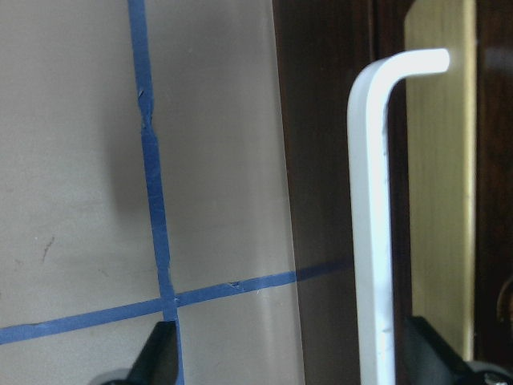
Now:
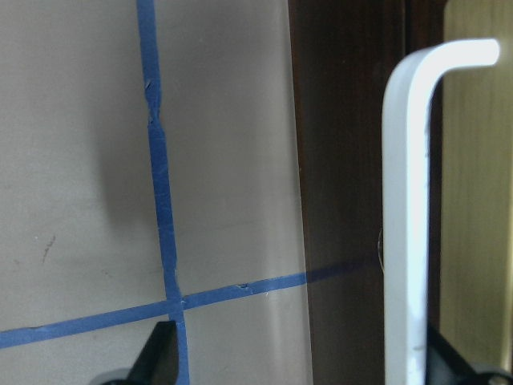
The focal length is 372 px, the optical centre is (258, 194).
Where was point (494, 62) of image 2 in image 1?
[445, 70]
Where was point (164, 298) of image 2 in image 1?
[158, 296]
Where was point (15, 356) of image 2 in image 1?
[16, 351]
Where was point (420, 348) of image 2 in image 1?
[388, 330]
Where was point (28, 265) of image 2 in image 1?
[28, 265]
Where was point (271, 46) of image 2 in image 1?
[258, 55]
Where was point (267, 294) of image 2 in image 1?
[258, 292]
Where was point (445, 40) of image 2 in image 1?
[405, 50]
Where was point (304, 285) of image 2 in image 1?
[294, 283]
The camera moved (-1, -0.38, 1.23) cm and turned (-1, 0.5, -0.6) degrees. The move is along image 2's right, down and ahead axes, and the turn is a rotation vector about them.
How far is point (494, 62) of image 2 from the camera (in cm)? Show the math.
In image 1: (445, 70)
Lens distortion: small
Without the rotation = (445, 70) rotated by (1, -0.5, 0.6) degrees = (443, 65)
Disparity in x = 443 - 494 = -51 px
Pixels from centre = 443 - 258 = 185 px
Depth = (focal length * move right - pixels from centre * move ahead) / disparity = (372 * (-1) - 185 * 1.23) / (-51) = (-372 - 227.55) / (-51) = -599.55 / (-51) = 11.8 cm
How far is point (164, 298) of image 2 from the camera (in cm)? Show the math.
In image 1: (158, 296)
Lens distortion: small
Without the rotation = (158, 296) rotated by (1, -0.5, 0.6) degrees = (154, 288)
Disparity in x = 154 - 164 = -10 px
Pixels from centre = 154 - 258 = -104 px
Depth = (focal length * move right - pixels from centre * move ahead) / disparity = (372 * (-1) - (-104) * 1.23) / (-10) = (-372 - (-127.92)) / (-10) = -244.08 / (-10) = 24.4 cm
